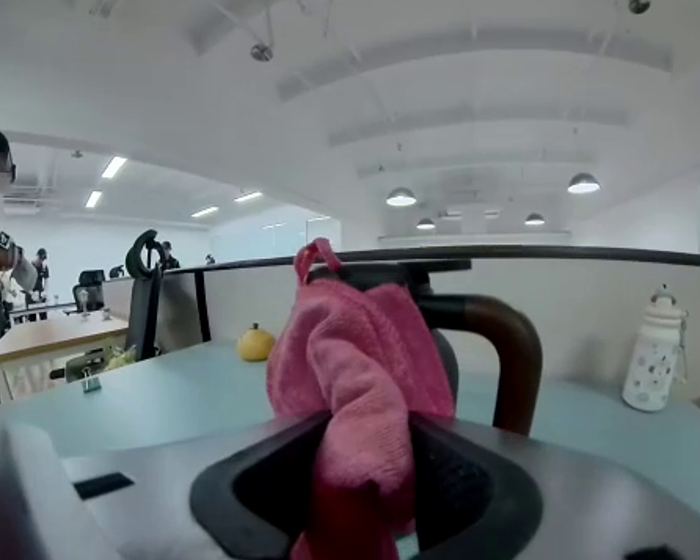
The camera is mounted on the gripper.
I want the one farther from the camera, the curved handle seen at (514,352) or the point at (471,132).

the point at (471,132)

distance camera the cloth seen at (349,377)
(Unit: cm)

9 centimetres

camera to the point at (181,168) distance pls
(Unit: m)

2.19 metres

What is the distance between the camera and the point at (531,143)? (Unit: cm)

338 centimetres

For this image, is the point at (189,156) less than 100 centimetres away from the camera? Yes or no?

no

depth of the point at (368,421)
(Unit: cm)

8 centimetres

